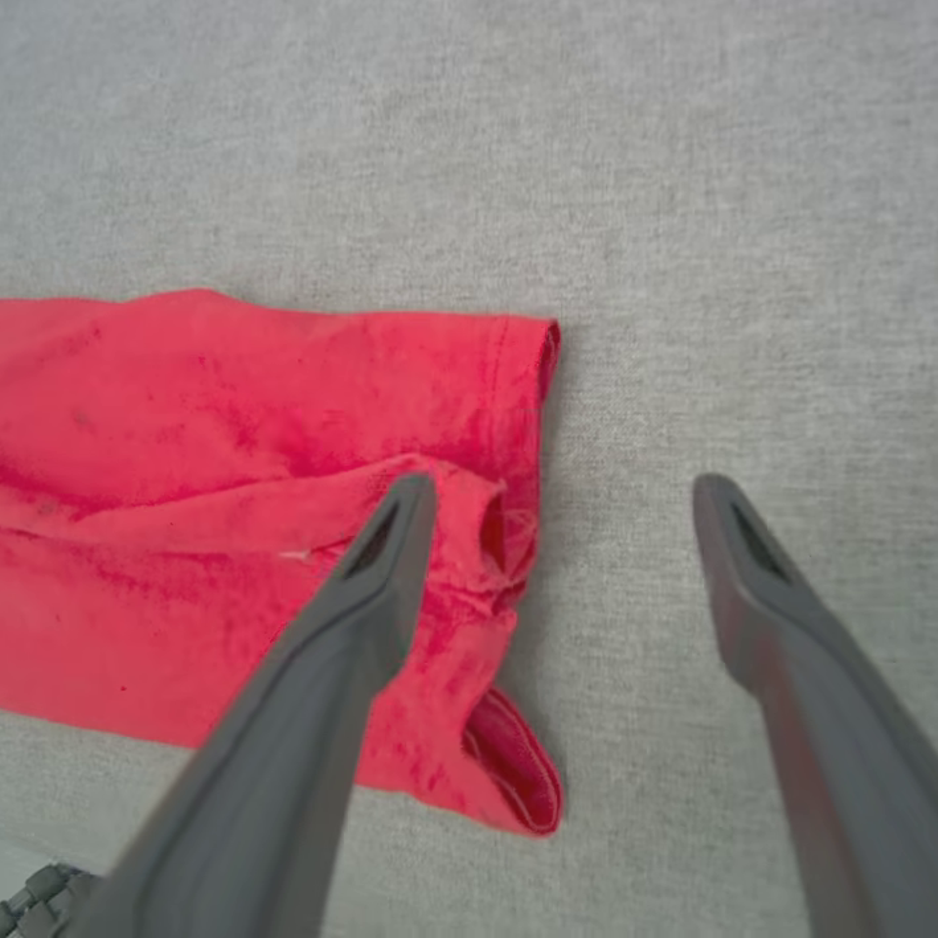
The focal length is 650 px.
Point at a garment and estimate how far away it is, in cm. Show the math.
Position in the image: (46, 490)
Edges: (119, 732), (157, 296)
Apparent span = sqrt((157 - 119)**2 + (732 - 296)**2) = 438 px
True span ~ 14.0 cm
Distance from the camera = focal length * true span / apparent span = 650 * 14.0 / 438 = 20.8 cm
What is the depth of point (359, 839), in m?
0.183
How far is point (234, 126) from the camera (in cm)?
23.3
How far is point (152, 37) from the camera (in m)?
0.265
